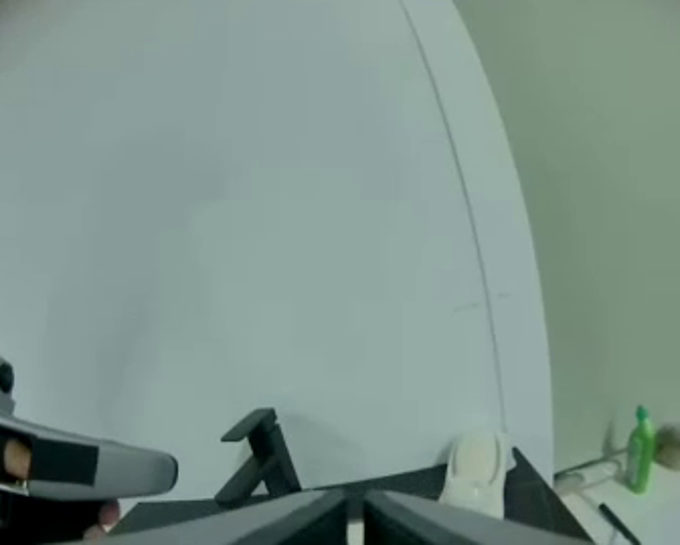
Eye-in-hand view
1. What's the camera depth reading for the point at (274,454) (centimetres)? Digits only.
39.4
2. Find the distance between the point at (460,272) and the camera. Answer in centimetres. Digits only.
44.2
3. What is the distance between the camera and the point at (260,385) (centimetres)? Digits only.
46.4
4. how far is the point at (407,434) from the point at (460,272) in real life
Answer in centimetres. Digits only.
27.2
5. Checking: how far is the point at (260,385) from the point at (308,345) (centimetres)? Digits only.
10.8
